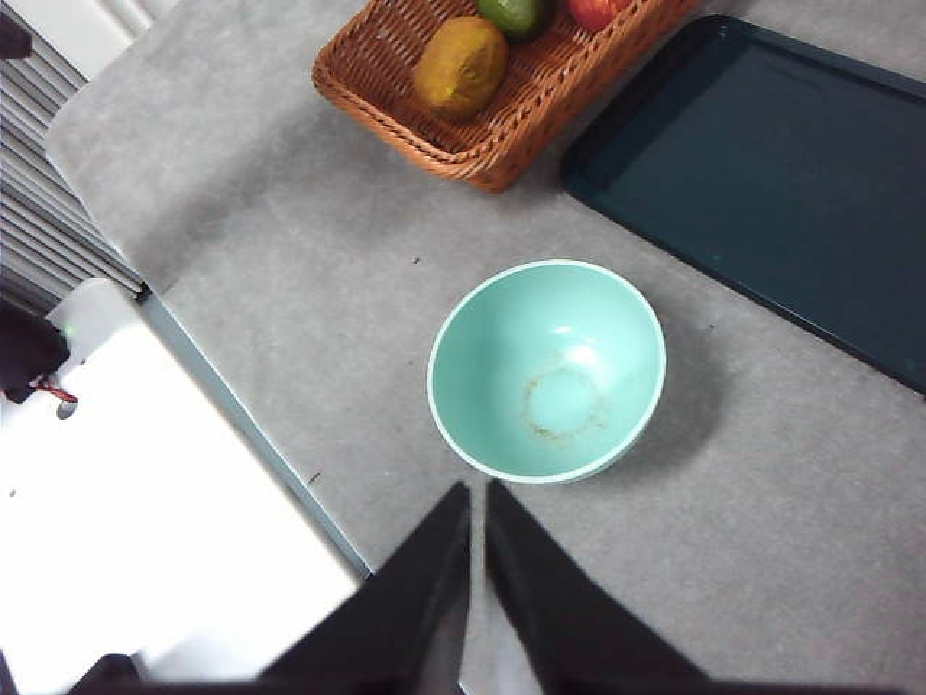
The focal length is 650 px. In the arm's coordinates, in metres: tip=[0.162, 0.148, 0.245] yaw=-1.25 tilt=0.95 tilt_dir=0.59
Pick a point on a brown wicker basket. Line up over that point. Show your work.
Brown wicker basket: at (557, 73)
Where the gripper would land: (640, 638)
Offset right in the picture ≈ -0.001 m
Offset up in the picture ≈ 0.303 m
Picture right, in the arm's axes = (cos(yaw), sin(yaw)) = (cos(-1.25), sin(-1.25)) = (0.315, -0.949)
Picture up, in the arm's axes = (-sin(yaw), cos(yaw)) = (0.949, 0.315)
Move = offset right * picture right + offset up * picture up = -0.001 * (0.315, -0.949) + 0.303 * (0.949, 0.315) = (0.287, 0.096) m
Target = tip + move = (0.162, 0.148) + (0.287, 0.096) = (0.449, 0.244) m
Distance to move = sqrt(0.287^2 + 0.096^2) = 0.303 m
Lined up already (within 0.02 m)? 0.303 >= 0.02, so no
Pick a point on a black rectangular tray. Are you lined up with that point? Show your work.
Black rectangular tray: at (760, 152)
Where the gripper would land: (640, 638)
Offset right in the picture ≈ 0.105 m
Offset up in the picture ≈ 0.263 m
Picture right, in the arm's axes = (cos(yaw), sin(yaw)) = (cos(-1.25), sin(-1.25)) = (0.315, -0.949)
Picture up, in the arm's axes = (-sin(yaw), cos(yaw)) = (0.949, 0.315)
Move = offset right * picture right + offset up * picture up = 0.105 * (0.315, -0.949) + 0.263 * (0.949, 0.315) = (0.283, -0.017) m
Target = tip + move = (0.162, 0.148) + (0.283, -0.017) = (0.445, 0.131) m
Distance to move = sqrt(0.283^2 + (-0.017)^2) = 0.284 m
Lined up (within 0.02 m)? 0.284 >= 0.02, so no
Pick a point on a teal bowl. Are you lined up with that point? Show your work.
Teal bowl: at (547, 361)
Where the gripper would land: (640, 638)
Offset right in the picture ≈ -0.033 m
Offset up in the picture ≈ 0.148 m
Picture right, in the arm's axes = (cos(yaw), sin(yaw)) = (cos(-1.25), sin(-1.25)) = (0.315, -0.949)
Picture up, in the arm's axes = (-sin(yaw), cos(yaw)) = (0.949, 0.315)
Move = offset right * picture right + offset up * picture up = -0.033 * (0.315, -0.949) + 0.148 * (0.949, 0.315) = (0.130, 0.078) m
Target = tip + move = (0.162, 0.148) + (0.130, 0.078) = (0.292, 0.226) m
Distance to move = sqrt(0.130^2 + 0.078^2) = 0.152 m
Lined up (within 0.02 m)? 0.152 >= 0.02, so no
